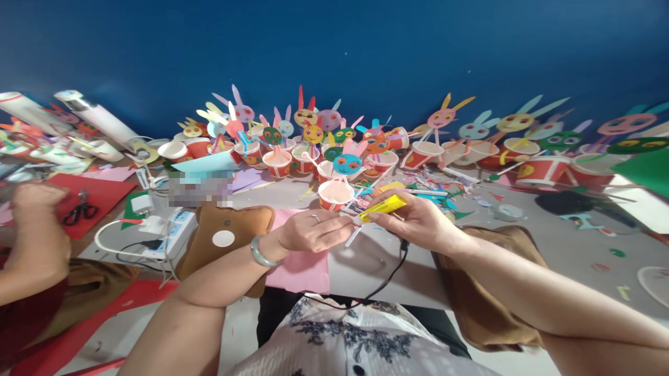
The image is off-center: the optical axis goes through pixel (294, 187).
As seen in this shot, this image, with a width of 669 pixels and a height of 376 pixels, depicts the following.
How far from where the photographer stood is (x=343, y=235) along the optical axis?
0.206 meters

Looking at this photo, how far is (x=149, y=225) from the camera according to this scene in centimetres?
31.3

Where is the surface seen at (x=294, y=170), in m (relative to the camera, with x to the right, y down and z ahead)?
(0.000, -0.068, 0.488)

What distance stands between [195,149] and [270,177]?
0.827ft

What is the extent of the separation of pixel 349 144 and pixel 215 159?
345 mm

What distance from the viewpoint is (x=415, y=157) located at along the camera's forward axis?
446 mm

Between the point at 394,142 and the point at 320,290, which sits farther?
the point at 394,142

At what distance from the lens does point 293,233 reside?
0.230 metres

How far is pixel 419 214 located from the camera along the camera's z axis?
7.67 inches

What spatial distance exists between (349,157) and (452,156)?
0.345 m

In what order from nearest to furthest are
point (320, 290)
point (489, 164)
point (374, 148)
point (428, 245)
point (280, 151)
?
point (428, 245) → point (320, 290) → point (374, 148) → point (280, 151) → point (489, 164)

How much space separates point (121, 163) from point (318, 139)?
2.165ft

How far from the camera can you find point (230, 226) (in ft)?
1.037

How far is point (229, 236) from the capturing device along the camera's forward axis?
307 mm

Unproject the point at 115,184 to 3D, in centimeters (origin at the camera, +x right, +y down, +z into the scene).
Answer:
(-53.6, -1.1, 49.9)

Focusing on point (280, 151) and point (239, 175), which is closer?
point (280, 151)

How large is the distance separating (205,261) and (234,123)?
0.398 m

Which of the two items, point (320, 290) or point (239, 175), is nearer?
point (320, 290)

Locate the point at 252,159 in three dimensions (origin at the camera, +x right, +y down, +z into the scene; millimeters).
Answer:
(-120, -108, 475)

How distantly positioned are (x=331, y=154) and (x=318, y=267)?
0.305 m

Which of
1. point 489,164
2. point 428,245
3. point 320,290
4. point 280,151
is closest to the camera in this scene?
point 428,245

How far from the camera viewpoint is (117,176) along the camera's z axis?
1.708 ft

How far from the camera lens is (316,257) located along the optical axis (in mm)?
326
